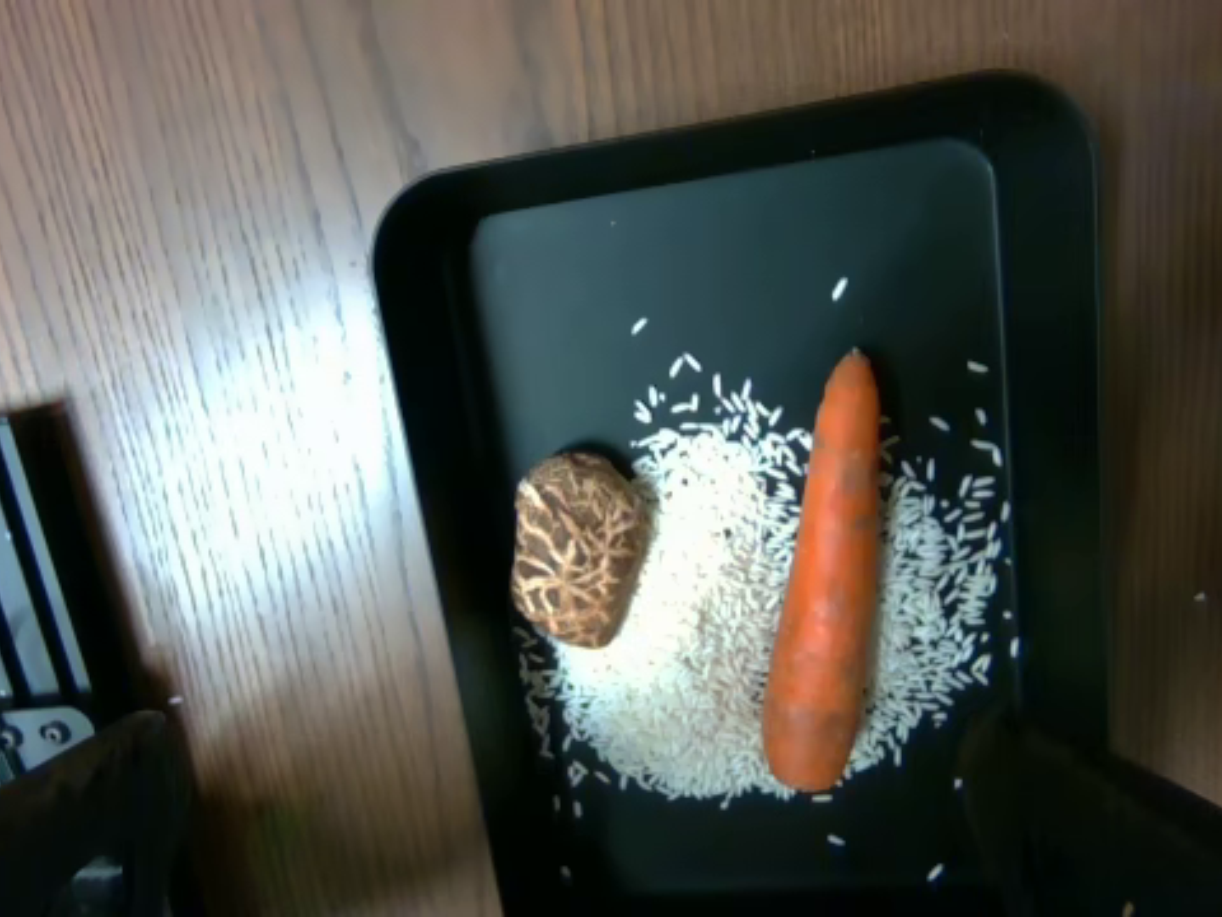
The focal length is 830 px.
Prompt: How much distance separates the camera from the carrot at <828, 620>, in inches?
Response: 9.7 in.

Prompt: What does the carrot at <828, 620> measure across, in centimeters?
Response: 2.5 cm.

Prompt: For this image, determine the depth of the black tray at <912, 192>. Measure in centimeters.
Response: 23.7 cm.

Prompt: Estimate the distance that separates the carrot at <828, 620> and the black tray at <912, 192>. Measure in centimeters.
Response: 12.7 cm.

